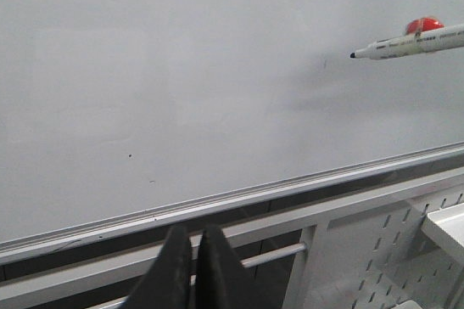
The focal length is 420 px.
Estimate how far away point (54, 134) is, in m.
0.30
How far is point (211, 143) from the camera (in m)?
0.37
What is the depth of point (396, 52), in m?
0.31
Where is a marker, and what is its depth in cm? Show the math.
Location: (449, 36)
Endpoints: (407, 34), (411, 55)
Size in pixels = √((411 − 407)² + (55 − 34)²) = 21 px
Actual size ≈ 1.5 cm
Distance from the camera = focal length × actual size / size in pixels = 420 × 1.5 / 21 = 30.0 cm
